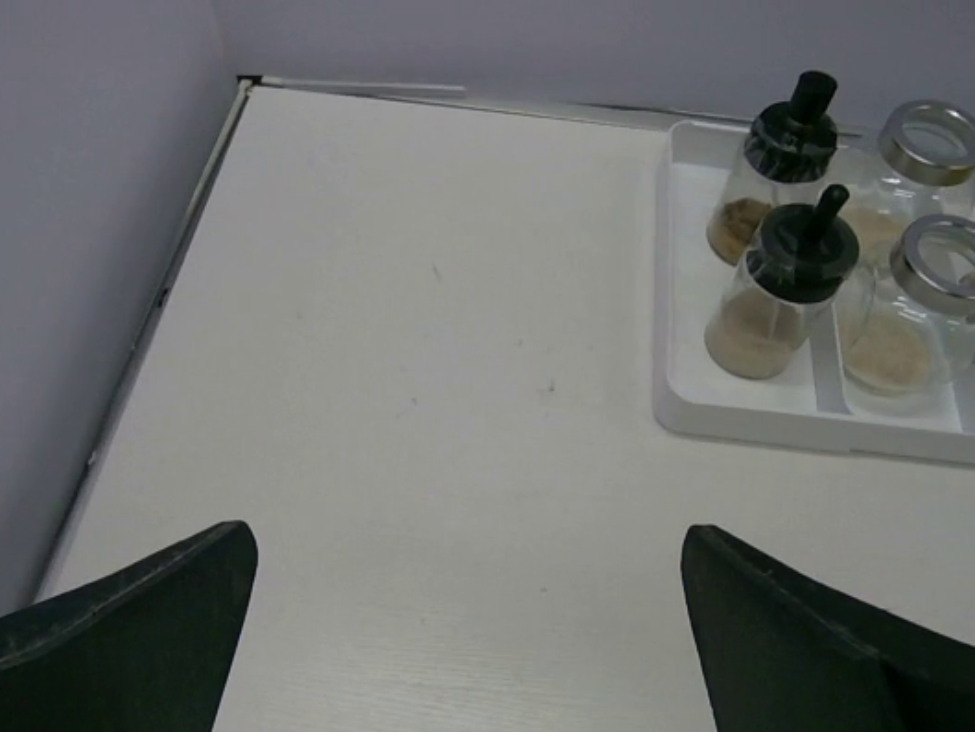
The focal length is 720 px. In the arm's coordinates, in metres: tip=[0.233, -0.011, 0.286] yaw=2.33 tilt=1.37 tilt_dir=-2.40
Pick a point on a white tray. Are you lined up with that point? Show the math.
White tray: pixel (800, 410)
Going straight down, the gripper lands at: (465, 725)
Gap right in the picture ≈ 0.229 m
Gap up in the picture ≈ 0.206 m
Picture right, in the arm's axes = (cos(yaw), sin(yaw)) = (cos(2.33), sin(2.33)) = (-0.688, 0.725)
Picture up, in the arm's axes = (-sin(yaw), cos(yaw)) = (-0.725, -0.688)
Move = gap right × picture right + gap up × picture up = 0.229 × (-0.688, 0.725) + 0.206 × (-0.725, -0.688) = (-0.307, 0.024) m
New position = tip + move = (0.233, -0.011) + (-0.307, 0.024) = (-0.074, 0.013) m
Distance to move = √((-0.307)² + 0.024²) = 0.308 m
Lined up (within 0.02 m)? 0.308 ≥ 0.02, so no
